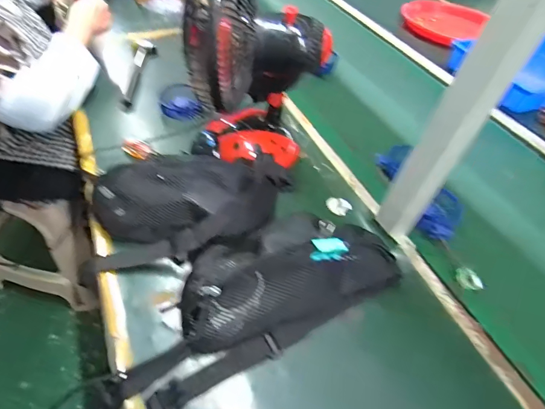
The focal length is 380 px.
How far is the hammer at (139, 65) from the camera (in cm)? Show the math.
Opposite edges: (144, 39), (129, 111)
True size across the view ~ 16.3 cm
Size in pixels = sqrt((144 - 129)**2 + (111 - 39)**2) = 74 px
Depth = focal length * true size / size in pixels = 380 * 16.3 / 74 = 83.7 cm
